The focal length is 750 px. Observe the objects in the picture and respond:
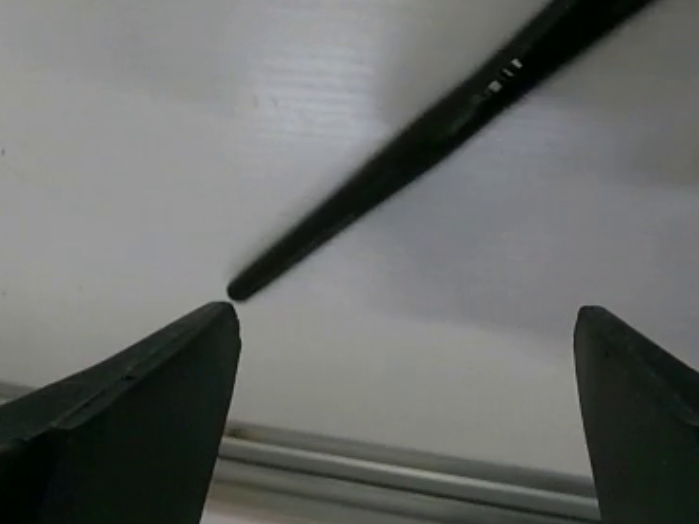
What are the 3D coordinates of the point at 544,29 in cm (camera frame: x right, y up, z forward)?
(3.9, 4.7, 14.5)

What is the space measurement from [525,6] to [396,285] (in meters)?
0.08

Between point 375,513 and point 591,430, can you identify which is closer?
point 591,430

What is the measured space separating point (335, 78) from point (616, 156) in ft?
0.22

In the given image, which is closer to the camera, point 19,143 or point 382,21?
point 382,21

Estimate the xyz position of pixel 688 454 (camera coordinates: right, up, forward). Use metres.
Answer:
(0.038, -0.022, 0.082)

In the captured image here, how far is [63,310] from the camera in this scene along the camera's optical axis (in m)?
0.26

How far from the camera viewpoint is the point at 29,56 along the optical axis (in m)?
0.20

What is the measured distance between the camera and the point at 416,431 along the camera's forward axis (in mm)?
235

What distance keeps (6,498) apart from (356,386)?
0.16 m

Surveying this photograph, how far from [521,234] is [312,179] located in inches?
2.15

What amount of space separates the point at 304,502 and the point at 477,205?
14.6 cm

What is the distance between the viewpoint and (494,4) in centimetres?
15.0

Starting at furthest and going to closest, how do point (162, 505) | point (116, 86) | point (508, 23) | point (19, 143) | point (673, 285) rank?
point (19, 143)
point (116, 86)
point (673, 285)
point (508, 23)
point (162, 505)

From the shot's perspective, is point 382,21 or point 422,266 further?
point 422,266

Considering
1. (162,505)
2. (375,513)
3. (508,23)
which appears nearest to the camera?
(162,505)

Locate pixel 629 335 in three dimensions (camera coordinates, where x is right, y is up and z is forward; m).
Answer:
(0.046, -0.012, 0.119)

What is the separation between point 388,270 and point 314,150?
0.04m

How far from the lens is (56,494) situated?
8.5cm

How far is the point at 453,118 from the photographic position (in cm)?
16.3

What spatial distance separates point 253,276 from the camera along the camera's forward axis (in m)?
0.21

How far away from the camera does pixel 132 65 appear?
0.19m

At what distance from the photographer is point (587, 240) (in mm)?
175
